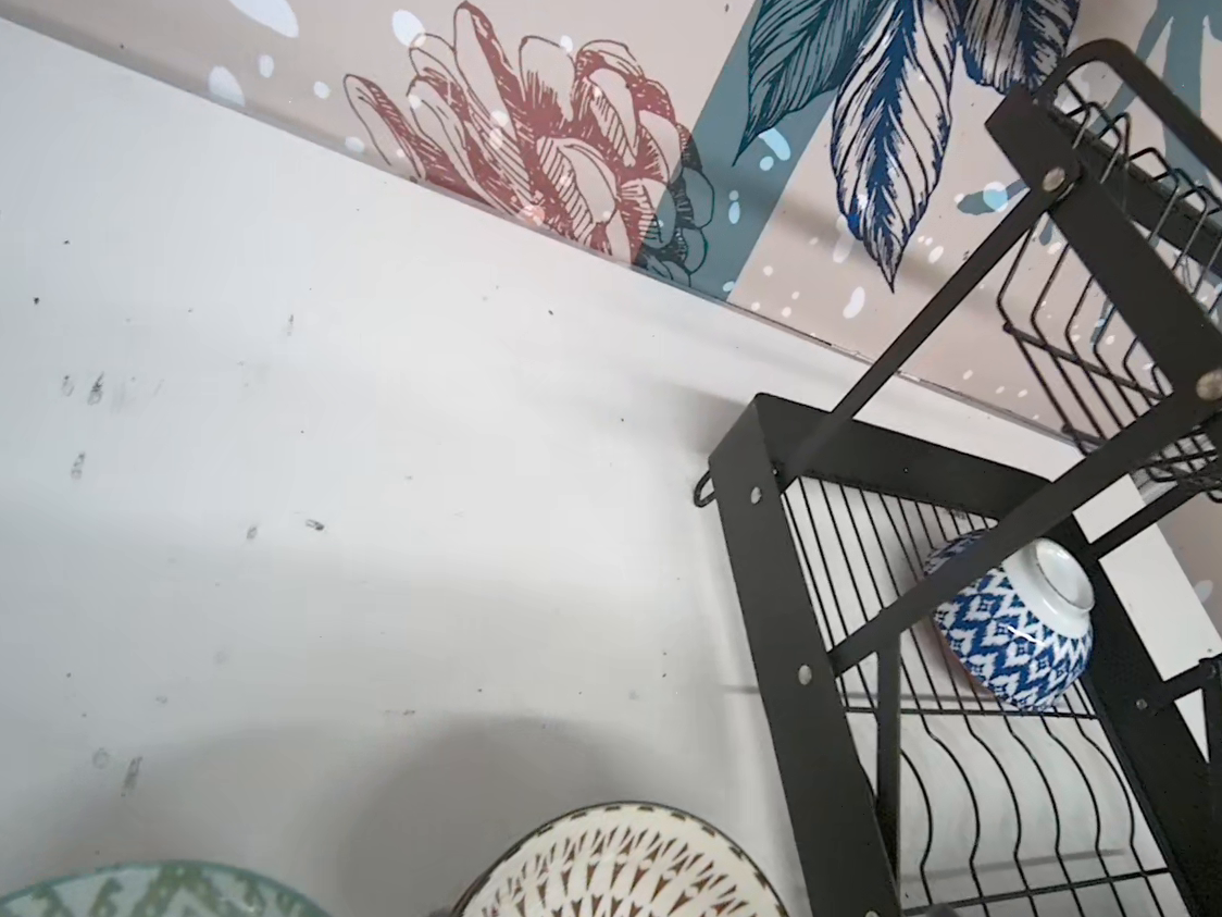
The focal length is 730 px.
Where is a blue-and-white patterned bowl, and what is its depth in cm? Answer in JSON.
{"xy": [1019, 629], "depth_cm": 42.6}
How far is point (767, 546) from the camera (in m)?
0.367
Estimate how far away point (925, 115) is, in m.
0.539
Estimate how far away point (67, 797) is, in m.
0.226
